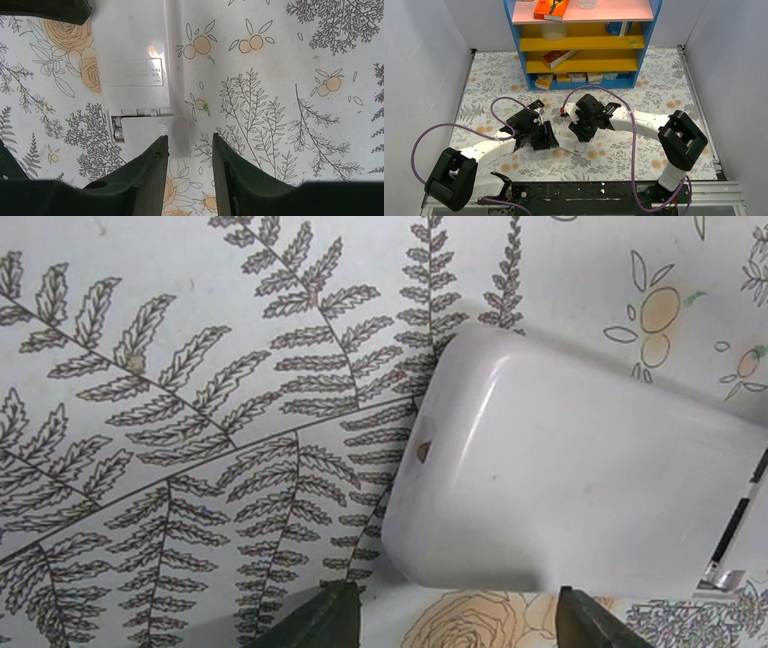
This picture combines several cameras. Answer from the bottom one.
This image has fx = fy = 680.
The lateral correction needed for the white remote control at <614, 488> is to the right.
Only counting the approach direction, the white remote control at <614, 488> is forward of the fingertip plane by 1 inch.
